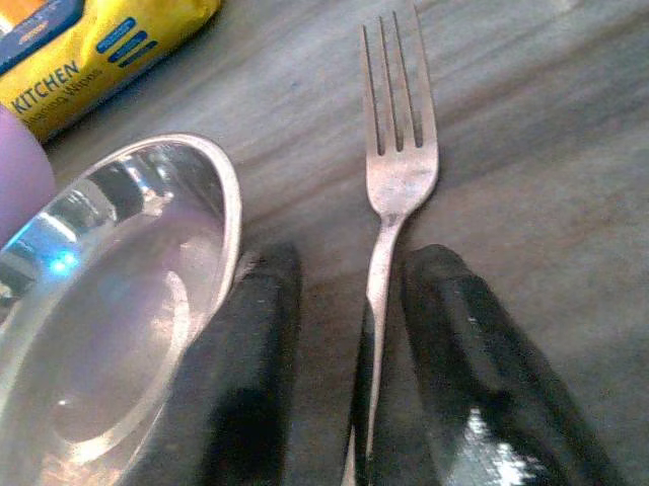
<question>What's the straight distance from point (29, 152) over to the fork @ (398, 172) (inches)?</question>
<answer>Approximately 7.8 inches</answer>
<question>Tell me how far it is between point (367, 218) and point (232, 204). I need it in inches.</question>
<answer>Approximately 1.6 inches</answer>
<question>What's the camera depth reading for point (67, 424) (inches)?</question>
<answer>Approximately 5.9 inches</answer>
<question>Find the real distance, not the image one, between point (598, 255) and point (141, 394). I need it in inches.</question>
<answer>Approximately 5.5 inches</answer>
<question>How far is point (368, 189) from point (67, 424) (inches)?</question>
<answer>Approximately 5.4 inches</answer>
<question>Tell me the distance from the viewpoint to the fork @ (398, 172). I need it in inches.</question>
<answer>Approximately 4.6 inches</answer>
